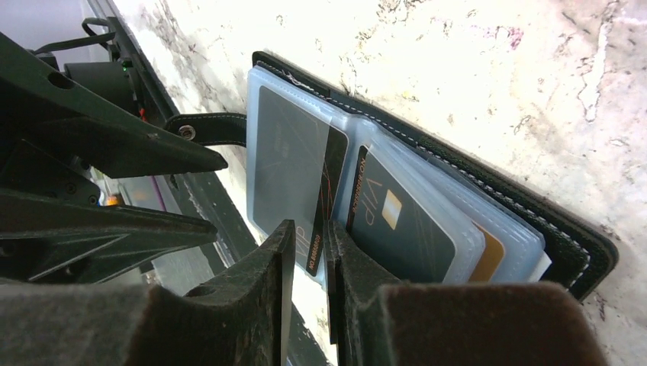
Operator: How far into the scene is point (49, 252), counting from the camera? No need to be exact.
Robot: That's 6 inches.
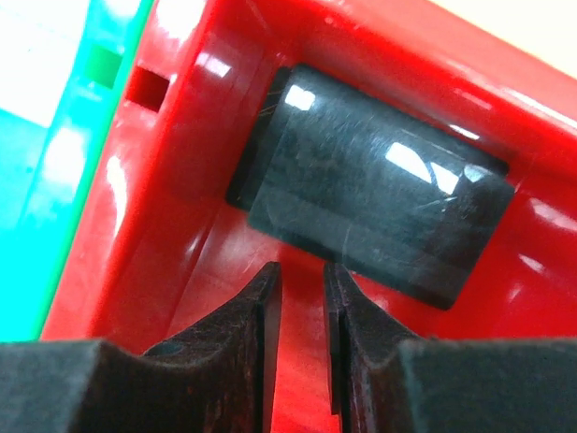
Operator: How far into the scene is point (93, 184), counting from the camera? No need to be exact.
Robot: That's 3 inches.
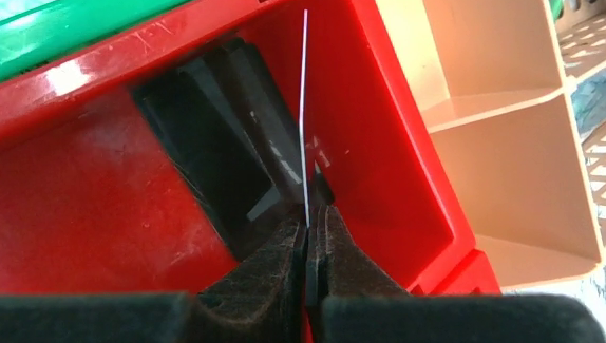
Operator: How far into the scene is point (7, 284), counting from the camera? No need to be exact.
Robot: That's 7 inches.
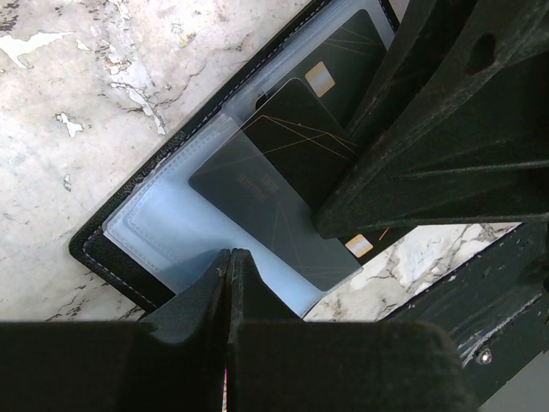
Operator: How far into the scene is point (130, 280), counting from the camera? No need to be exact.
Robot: That's 5 inches.
